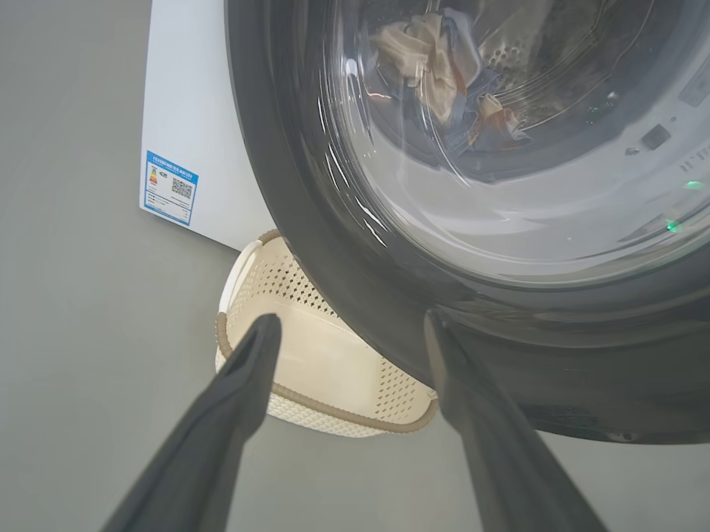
- To pick up the blue label at (171, 187), how wide is it across?
A. 35 mm
B. 103 mm
C. 50 mm
D. 72 mm
- D
- Can you tell how far the blue label at (171, 187) is from the camera?
A. 270 mm
B. 478 mm
C. 153 mm
- B
